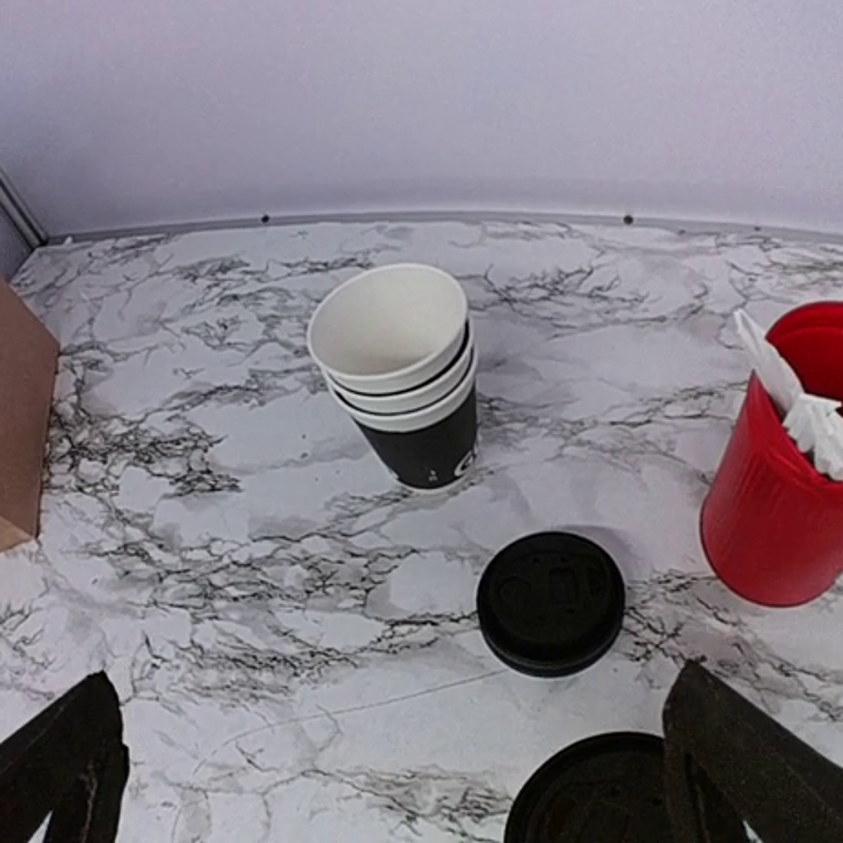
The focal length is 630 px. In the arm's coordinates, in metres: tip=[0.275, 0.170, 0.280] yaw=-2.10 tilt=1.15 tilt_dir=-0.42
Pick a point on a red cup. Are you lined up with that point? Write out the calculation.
Red cup: pixel (781, 528)
Going straight down, the gripper lands at: (504, 792)
Gap right in the picture ~ 0.152 m
Gap up in the picture ~ 0.093 m
Picture right, in the arm's axes = (cos(yaw), sin(yaw)) = (cos(-2.10), sin(-2.10)) = (-0.505, -0.863)
Picture up, in the arm's axes = (-sin(yaw), cos(yaw)) = (0.863, -0.505)
Move = gap right * picture right + gap up * picture up = 0.152 * (-0.505, -0.863) + 0.093 * (0.863, -0.505) = (0.003, -0.178) m
Goal = tip + move = (0.275, 0.170) + (0.003, -0.178) = (0.278, -0.008) m
Length of the move = sqrt(0.003**2 + (-0.178)**2) = 0.178 m
Lined up (within 0.02 m)? 0.178 >= 0.02, so no
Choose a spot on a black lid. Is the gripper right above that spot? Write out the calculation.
Black lid: pixel (551, 595)
Going straight down, the gripper lands at: (504, 792)
Gap right in the picture ~ 0.037 m
Gap up in the picture ~ 0.107 m
Picture right, in the arm's axes = (cos(yaw), sin(yaw)) = (cos(-2.10), sin(-2.10)) = (-0.505, -0.863)
Picture up, in the arm's axes = (-sin(yaw), cos(yaw)) = (0.863, -0.505)
Move = gap right * picture right + gap up * picture up = 0.037 * (-0.505, -0.863) + 0.107 * (0.863, -0.505) = (0.074, -0.086) m
Goal = tip + move = (0.275, 0.170) + (0.074, -0.086) = (0.349, 0.084) m
Length of the move = sqrt(0.074**2 + (-0.086)**2) = 0.113 m
Lined up (within 0.02 m)? 0.113 >= 0.02, so no
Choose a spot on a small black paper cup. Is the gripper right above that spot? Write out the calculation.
Small black paper cup: pixel (426, 446)
Going straight down, the gripper lands at: (504, 792)
Gap right in the picture ~ -0.025 m
Gap up in the picture ~ 0.193 m
Picture right, in the arm's axes = (cos(yaw), sin(yaw)) = (cos(-2.10), sin(-2.10)) = (-0.505, -0.863)
Picture up, in the arm's axes = (-sin(yaw), cos(yaw)) = (0.863, -0.505)
Move = gap right * picture right + gap up * picture up = -0.025 * (-0.505, -0.863) + 0.193 * (0.863, -0.505) = (0.179, -0.076) m
Goal = tip + move = (0.275, 0.170) + (0.179, -0.076) = (0.454, 0.094) m
Length of the move = sqrt(0.179**2 + (-0.076)**2) = 0.194 m
Lined up (within 0.02 m)? 0.194 >= 0.02, so no
